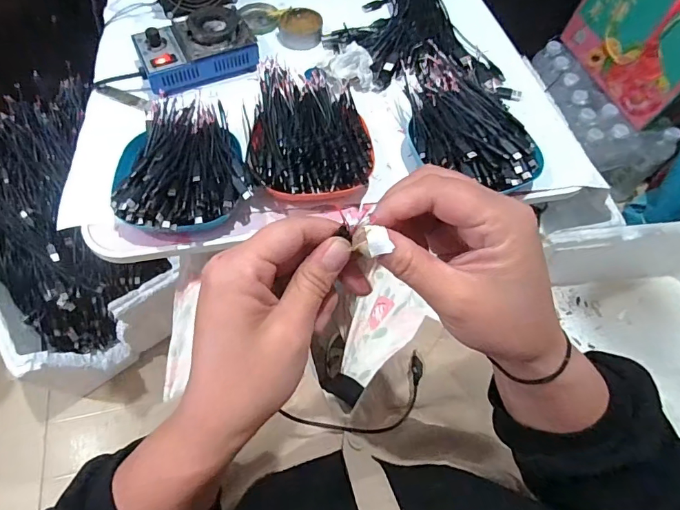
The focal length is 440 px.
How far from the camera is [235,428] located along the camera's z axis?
0.672 feet

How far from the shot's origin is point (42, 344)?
0.74m

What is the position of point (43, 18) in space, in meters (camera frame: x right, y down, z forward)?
(-0.534, -0.425, 0.706)

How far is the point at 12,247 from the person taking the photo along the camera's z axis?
29.36 inches

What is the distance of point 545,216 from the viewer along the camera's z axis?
104.3 cm

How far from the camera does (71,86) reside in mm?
795

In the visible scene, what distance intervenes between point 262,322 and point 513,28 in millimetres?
1192

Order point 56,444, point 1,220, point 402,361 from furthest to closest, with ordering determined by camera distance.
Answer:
point 56,444
point 1,220
point 402,361

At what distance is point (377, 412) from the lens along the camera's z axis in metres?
0.43

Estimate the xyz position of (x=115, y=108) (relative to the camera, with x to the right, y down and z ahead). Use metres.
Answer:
(-0.294, -0.191, 0.531)

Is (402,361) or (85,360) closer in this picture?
(402,361)

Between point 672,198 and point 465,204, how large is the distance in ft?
2.78

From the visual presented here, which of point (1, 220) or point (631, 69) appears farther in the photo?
point (631, 69)

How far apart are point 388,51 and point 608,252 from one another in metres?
0.57

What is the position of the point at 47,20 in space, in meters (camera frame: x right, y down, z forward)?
(-0.529, -0.423, 0.710)

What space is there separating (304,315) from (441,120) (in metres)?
0.36

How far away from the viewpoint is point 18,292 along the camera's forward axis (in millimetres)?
742

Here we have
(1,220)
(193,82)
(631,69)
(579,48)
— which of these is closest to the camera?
(193,82)

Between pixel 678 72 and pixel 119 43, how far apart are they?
3.244 ft

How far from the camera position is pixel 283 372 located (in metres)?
0.21

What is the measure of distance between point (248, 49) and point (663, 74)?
2.655ft

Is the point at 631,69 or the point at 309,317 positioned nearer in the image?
the point at 309,317

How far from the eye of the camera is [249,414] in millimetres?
204
